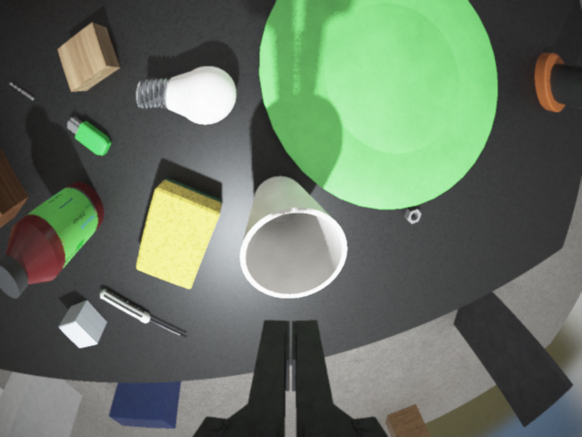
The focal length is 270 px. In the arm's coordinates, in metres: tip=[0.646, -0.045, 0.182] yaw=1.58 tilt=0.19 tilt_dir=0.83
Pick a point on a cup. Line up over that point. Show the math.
Cup: at (290, 241)
Where the gripper would land: (268, 206)
Gap right in the image ~ 0.017 m
Gap up in the image ~ -0.020 m
Image right, in the arm's axes = (cos(yaw), sin(yaw)) = (cos(1.58), sin(1.58)) = (-0.009, 1.000)
Image up, in the arm's axes = (-sin(yaw), cos(yaw)) = (-1.000, -0.009)
Move = gap right * image right + gap up * image up = 0.017 * (-0.009, 1.000) + (-0.020) * (-1.000, -0.009) = (0.020, 0.017) m
Goal = tip + move = (0.646, -0.045) + (0.020, 0.017) = (0.666, -0.028) m
Distance to move = sqrt(0.020**2 + 0.017**2) = 0.026 m
Lined up already (within 0.02 m)? 0.026 >= 0.02, so no
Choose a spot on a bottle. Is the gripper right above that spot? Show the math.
Bottle: at (49, 238)
Where the gripper would land: (268, 206)
Gap right in the image ~ -0.176 m
Gap up in the image ~ 0.025 m, after correcting for the viewing angle (in raw pixels, the point is below the landing spot)
Image right, in the arm's axes = (cos(yaw), sin(yaw)) = (cos(1.58), sin(1.58)) = (-0.009, 1.000)
Image up, in the arm's axes = (-sin(yaw), cos(yaw)) = (-1.000, -0.009)
Move = gap right * image right + gap up * image up = -0.176 * (-0.009, 1.000) + 0.025 * (-1.000, -0.009) = (-0.023, -0.176) m
Goal = tip + move = (0.646, -0.045) + (-0.023, -0.176) = (0.623, -0.221) m
Distance to move = sqrt((-0.023)**2 + (-0.176)**2) = 0.177 m
Lined up (within 0.02 m)? 0.177 >= 0.02, so no
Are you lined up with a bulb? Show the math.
Bulb: at (190, 94)
Where the gripper would land: (268, 206)
Gap right in the image ~ -0.054 m
Gap up in the image ~ 0.108 m
Image right, in the arm's axes = (cos(yaw), sin(yaw)) = (cos(1.58), sin(1.58)) = (-0.009, 1.000)
Image up, in the arm's axes = (-sin(yaw), cos(yaw)) = (-1.000, -0.009)
Move = gap right * image right + gap up * image up = -0.054 * (-0.009, 1.000) + 0.108 * (-1.000, -0.009) = (-0.108, -0.055) m
Goal = tip + move = (0.646, -0.045) + (-0.108, -0.055) = (0.538, -0.100) m
Distance to move = sqrt((-0.108)**2 + (-0.055)**2) = 0.121 m
Lined up (within 0.02 m)? 0.121 >= 0.02, so no
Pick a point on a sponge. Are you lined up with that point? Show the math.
Sponge: at (177, 232)
Where the gripper would land: (268, 206)
Gap right in the image ~ -0.083 m
Gap up in the image ~ -0.007 m
Image right, in the arm's axes = (cos(yaw), sin(yaw)) = (cos(1.58), sin(1.58)) = (-0.009, 1.000)
Image up, in the arm's axes = (-sin(yaw), cos(yaw)) = (-1.000, -0.009)
Move = gap right * image right + gap up * image up = -0.083 * (-0.009, 1.000) + (-0.007) * (-1.000, -0.009) = (0.008, -0.083) m
Goal = tip + move = (0.646, -0.045) + (0.008, -0.083) = (0.654, -0.128) m
Distance to move = sqrt(0.008**2 + (-0.083)**2) = 0.083 m
Lined up (within 0.02 m)? 0.083 >= 0.02, so no
